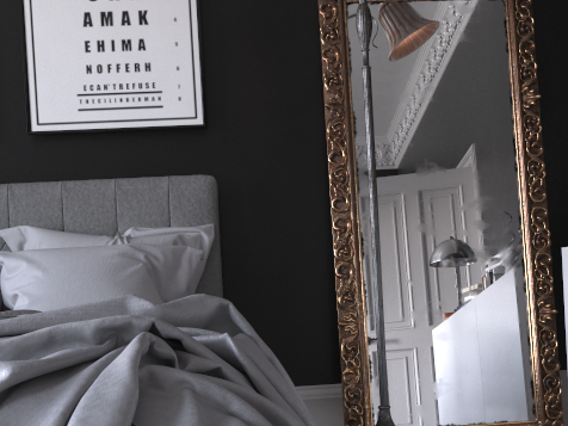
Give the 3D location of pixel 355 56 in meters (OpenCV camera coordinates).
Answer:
(0.32, -0.70, 4.86)

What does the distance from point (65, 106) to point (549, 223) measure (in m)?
2.27

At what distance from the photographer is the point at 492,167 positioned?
4806 millimetres

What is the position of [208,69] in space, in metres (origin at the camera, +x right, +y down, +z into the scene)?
(-0.34, -0.64, 4.88)

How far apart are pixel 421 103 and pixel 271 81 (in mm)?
690

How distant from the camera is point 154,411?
2117 millimetres

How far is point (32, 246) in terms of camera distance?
4.49 m

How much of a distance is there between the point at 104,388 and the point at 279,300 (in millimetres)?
2773

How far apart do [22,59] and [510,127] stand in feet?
7.27

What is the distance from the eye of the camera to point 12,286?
4139mm

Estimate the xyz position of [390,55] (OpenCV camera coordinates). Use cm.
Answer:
(49, -71, 487)

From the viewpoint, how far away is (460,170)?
4.80 metres

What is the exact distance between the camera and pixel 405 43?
16.0 feet

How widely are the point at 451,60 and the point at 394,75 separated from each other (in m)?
0.27

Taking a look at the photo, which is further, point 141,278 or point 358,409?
point 358,409

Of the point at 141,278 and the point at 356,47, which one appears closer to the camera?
the point at 141,278

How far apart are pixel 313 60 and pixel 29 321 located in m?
2.76

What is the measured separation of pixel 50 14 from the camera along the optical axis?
4.82 meters

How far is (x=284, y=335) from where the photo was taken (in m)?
4.81

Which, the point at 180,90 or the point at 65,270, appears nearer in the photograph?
the point at 65,270

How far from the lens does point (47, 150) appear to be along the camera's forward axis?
15.8ft
